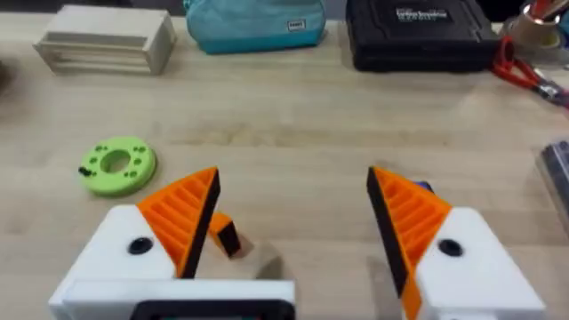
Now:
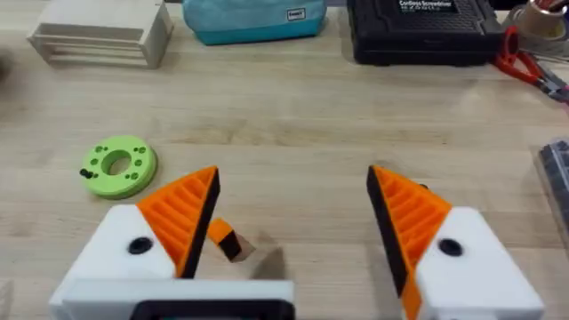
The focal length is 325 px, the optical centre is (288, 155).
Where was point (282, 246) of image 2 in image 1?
[281, 245]
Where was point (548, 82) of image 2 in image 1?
[545, 87]
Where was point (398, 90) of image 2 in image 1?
[397, 95]
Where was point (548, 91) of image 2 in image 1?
[547, 95]
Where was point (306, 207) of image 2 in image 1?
[306, 206]
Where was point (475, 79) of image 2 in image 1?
[472, 85]
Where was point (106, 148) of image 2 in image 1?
[105, 148]
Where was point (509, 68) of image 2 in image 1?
[507, 74]
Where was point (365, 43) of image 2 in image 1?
[364, 50]
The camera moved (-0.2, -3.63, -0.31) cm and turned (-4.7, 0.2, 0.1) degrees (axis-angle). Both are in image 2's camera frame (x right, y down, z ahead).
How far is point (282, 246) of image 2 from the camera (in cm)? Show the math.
In image 1: (281, 245)
Lens distortion: small
Corrected for the turn = (281, 245) rotated by (4.7, -0.2, -0.1) degrees = (280, 217)
Disparity in y = 217 - 246 = -29 px
Pixels from centre = 217 - 155 = 62 px
Depth = (focal length × move down - pixels from centre × move ahead) / disparity = (325 × (-3.63) - 62 × (-0.31)) / (-29) = (-1179.75 - (-19.22)) / (-29) = -1160.53 / (-29) = 40.0 cm
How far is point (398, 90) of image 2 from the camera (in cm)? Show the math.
In image 1: (397, 95)
Lens distortion: small
Corrected for the turn = (397, 95) rotated by (4.7, -0.2, -0.1) degrees = (398, 67)
Disparity in y = 67 - 90 = -23 px
Pixels from centre = 67 - 155 = -88 px
Depth = (focal length × move down - pixels from centre × move ahead) / disparity = (325 × (-3.63) - (-88) × (-0.31)) / (-23) = (-1179.75 - 27.28) / (-23) = -1207.03 / (-23) = 52.5 cm
